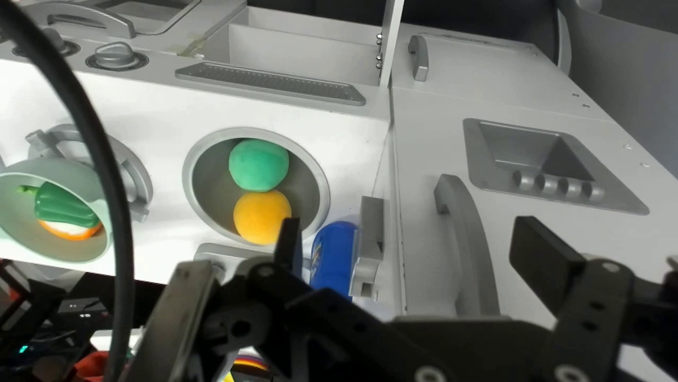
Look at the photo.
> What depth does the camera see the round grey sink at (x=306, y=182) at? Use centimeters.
Approximately 42.4 cm
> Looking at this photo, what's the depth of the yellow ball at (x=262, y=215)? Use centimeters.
Approximately 42.9 cm
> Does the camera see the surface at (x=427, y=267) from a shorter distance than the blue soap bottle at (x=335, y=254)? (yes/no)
Yes
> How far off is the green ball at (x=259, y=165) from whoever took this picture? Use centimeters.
Approximately 41.5 cm
